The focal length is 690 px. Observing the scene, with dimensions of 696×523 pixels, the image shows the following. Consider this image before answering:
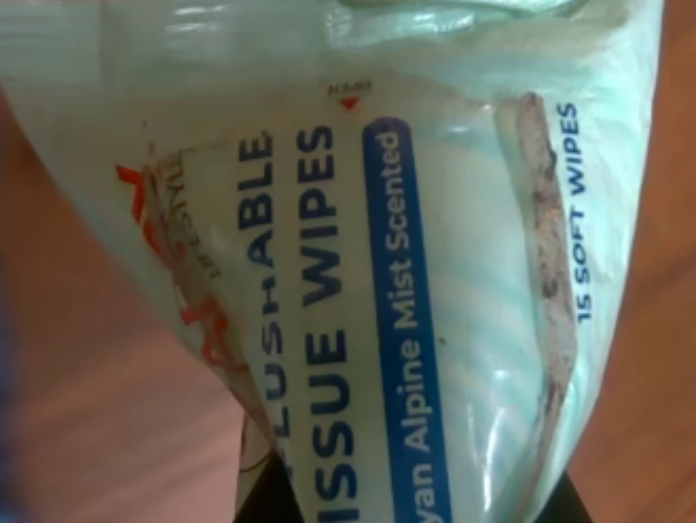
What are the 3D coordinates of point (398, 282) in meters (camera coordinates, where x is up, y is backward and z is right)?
(-0.002, -0.065, 0.005)

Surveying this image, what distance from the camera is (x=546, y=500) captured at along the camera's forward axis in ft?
0.21

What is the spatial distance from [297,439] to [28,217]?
0.434 ft

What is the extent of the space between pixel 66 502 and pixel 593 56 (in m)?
0.18

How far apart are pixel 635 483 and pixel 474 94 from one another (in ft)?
0.77

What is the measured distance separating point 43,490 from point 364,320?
15.9 centimetres

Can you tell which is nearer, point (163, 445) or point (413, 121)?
point (413, 121)

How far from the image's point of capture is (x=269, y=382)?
0.07m

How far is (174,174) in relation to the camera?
0.08 metres

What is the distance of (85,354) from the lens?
18.5cm

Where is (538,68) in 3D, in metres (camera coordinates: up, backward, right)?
(0.022, -0.075, 0.021)

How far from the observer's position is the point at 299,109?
0.07 m

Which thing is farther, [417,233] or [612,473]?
[612,473]

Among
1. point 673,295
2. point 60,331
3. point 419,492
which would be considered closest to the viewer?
point 419,492

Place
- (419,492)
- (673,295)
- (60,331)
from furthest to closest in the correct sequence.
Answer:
(673,295) > (60,331) > (419,492)

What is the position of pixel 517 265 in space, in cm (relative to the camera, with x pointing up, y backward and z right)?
(0.0, -6.8, 1.7)

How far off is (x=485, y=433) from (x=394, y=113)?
1.29 inches

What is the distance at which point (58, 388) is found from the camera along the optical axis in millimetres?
185

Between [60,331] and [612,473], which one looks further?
[612,473]

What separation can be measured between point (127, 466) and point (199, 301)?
13.8 cm

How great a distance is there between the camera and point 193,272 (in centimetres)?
7.5

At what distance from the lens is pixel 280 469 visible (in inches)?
2.72

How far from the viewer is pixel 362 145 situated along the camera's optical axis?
69 mm
